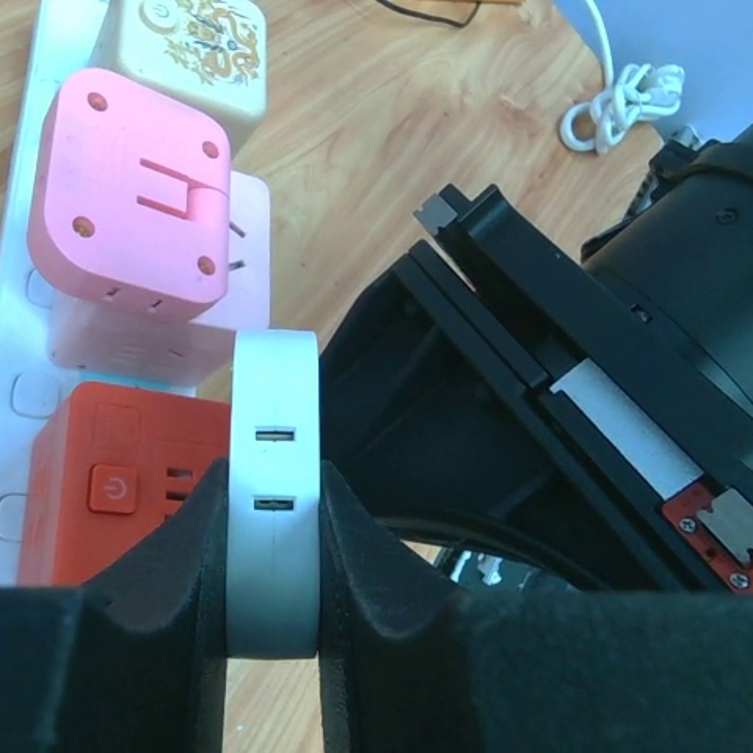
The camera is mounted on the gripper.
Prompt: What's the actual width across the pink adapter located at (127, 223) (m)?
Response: 0.056 m

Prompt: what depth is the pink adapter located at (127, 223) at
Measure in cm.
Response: 18.0 cm

